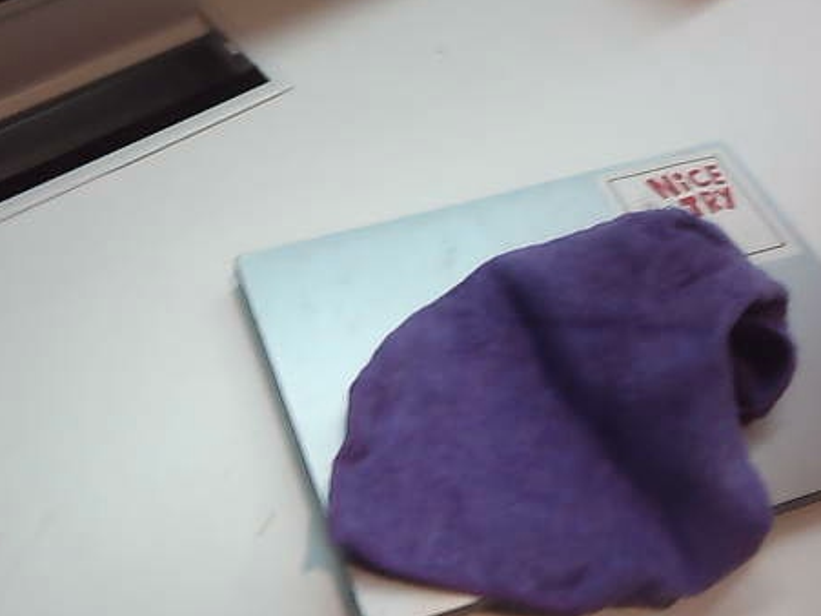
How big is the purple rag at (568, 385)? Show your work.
Physical span ≈ 19.4 cm
Opposite edges: (534, 612), (592, 228)
Span in the image = √((592 - 534)² + (612 - 228)²) = 388 px
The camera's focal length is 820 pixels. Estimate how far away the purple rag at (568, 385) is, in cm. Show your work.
Distance = focal length · physical span / span in the image = 820 · 19.4 / 388 = 41.0 cm
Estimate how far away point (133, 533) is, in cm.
40.8
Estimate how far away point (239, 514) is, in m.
0.414
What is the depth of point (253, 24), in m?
0.610
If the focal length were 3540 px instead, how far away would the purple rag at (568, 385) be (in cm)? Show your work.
Distance = focal length · physical span / span in the image = 3540 · 19.4 / 388 = 177.0 cm
